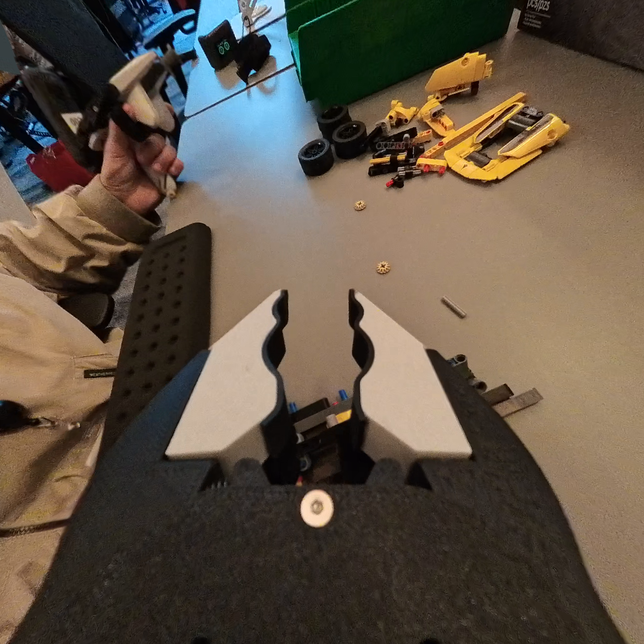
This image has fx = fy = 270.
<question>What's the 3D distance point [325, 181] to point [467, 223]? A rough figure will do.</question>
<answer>approx 18 cm</answer>
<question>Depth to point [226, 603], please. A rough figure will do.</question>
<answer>4 cm from the camera.</answer>
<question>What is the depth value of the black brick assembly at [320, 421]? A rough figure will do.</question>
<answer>20 cm from the camera.</answer>
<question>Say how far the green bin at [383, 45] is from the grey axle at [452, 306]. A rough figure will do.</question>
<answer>37 cm</answer>
